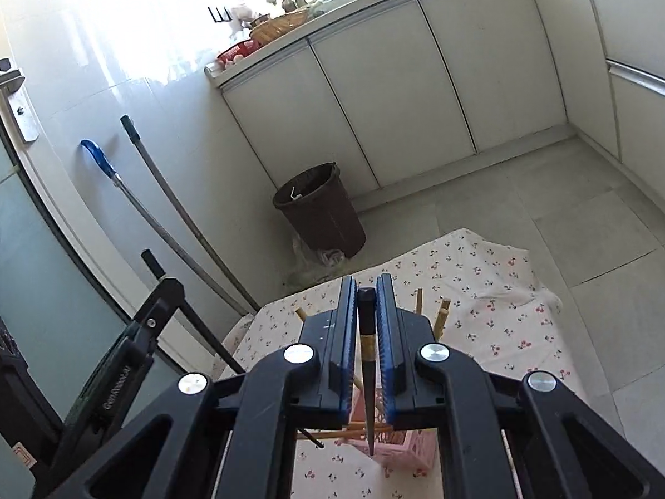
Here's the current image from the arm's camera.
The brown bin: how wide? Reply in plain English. 8.7 inches wide.
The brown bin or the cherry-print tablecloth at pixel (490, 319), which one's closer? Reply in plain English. The cherry-print tablecloth is the nearer one.
